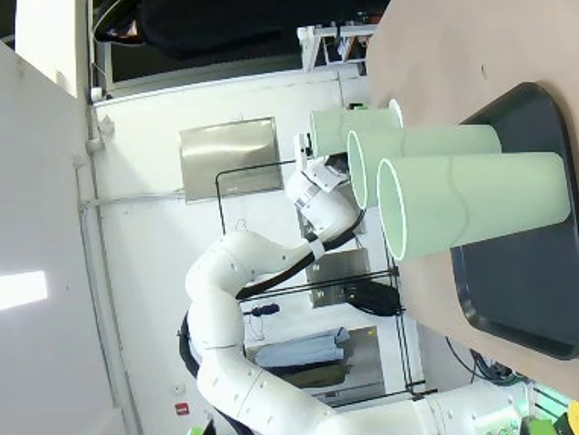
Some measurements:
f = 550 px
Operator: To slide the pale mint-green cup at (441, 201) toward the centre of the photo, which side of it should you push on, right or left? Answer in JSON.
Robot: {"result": "right"}
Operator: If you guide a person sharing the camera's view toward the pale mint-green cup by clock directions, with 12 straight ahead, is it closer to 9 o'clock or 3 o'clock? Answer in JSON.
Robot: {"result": "3 o'clock"}
